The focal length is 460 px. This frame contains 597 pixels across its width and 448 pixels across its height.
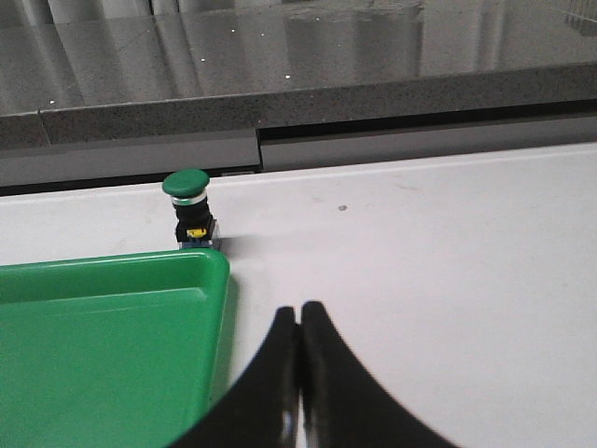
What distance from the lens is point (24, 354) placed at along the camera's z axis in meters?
0.332

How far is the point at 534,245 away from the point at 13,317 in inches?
16.87

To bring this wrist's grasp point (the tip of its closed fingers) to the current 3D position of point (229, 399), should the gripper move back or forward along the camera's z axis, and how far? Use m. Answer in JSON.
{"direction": "back", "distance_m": 0.043}

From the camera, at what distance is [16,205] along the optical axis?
1.731ft

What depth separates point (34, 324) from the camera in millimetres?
359

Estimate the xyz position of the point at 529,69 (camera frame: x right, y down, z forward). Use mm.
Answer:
(242, -148, 479)

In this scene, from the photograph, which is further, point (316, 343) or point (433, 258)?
point (433, 258)

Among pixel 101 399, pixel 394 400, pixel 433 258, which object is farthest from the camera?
pixel 433 258

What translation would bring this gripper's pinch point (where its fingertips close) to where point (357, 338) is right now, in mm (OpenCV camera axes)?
(40, 55, 204)

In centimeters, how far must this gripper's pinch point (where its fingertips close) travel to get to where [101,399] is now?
23.5

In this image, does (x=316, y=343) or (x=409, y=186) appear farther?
(x=409, y=186)

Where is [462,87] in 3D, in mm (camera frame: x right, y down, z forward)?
(175, -132, 486)

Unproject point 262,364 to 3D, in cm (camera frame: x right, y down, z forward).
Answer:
(-0.6, 2.8, 8.4)

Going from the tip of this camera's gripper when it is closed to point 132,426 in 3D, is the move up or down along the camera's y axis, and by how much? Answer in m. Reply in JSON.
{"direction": "down", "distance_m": 0.095}

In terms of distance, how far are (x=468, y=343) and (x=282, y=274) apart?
152mm

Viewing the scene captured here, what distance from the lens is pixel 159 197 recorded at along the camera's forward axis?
51.6 cm

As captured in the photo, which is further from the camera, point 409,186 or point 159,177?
point 159,177

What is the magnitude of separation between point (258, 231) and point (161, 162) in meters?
0.174

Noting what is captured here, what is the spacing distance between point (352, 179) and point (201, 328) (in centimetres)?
25.0

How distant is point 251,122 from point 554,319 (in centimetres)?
33.8

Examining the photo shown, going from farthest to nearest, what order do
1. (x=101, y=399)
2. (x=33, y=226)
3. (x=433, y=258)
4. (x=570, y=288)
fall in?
(x=33, y=226) > (x=433, y=258) > (x=570, y=288) > (x=101, y=399)

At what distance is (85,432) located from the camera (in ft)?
0.903

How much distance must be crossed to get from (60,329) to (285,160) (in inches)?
11.81

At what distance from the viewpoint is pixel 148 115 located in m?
0.494

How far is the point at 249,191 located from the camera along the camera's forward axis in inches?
20.13

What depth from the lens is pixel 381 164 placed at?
538 millimetres

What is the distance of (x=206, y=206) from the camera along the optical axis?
0.389 metres
